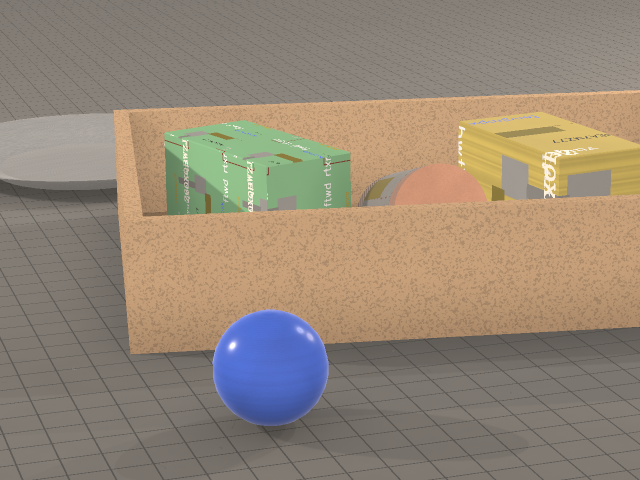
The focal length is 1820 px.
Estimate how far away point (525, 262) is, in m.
1.010
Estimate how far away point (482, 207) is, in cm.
99.8
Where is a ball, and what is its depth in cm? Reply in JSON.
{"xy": [270, 368], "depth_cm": 85.9}
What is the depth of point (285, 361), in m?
0.861
